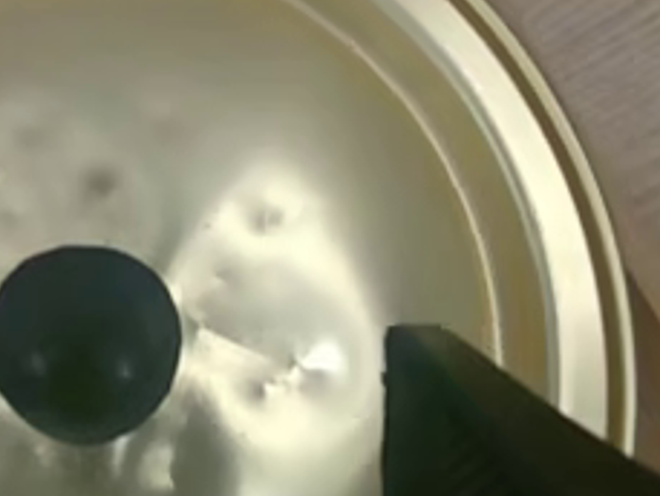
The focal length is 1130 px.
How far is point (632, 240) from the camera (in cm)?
23.0
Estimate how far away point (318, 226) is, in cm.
17.6
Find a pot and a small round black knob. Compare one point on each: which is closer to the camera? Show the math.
Pot: pixel (136, 50), depth ≈ 18.2 cm
Small round black knob: pixel (85, 333), depth ≈ 14.2 cm
Compare the depths: 14.2 < 18.2
Closer: small round black knob
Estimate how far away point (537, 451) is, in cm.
8.2
